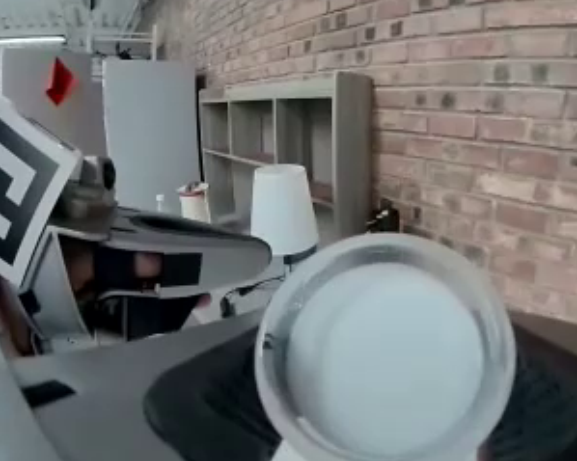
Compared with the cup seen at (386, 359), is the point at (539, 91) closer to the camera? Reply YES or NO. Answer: NO
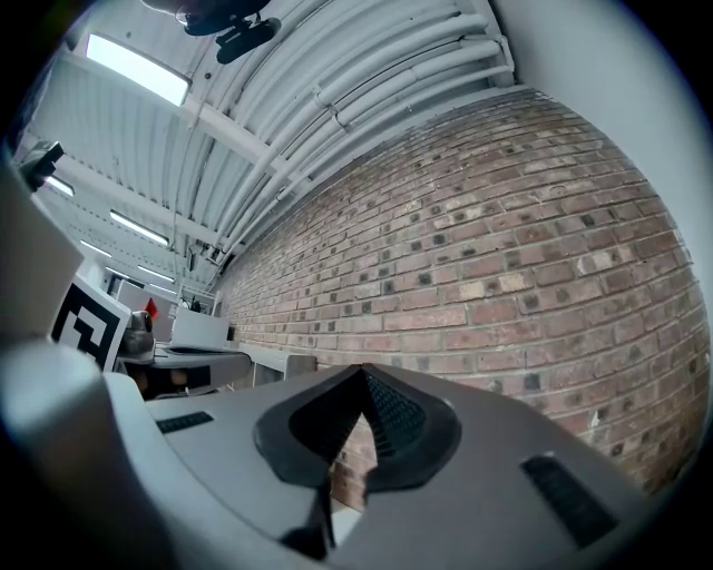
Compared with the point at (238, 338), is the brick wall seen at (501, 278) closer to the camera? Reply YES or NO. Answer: YES
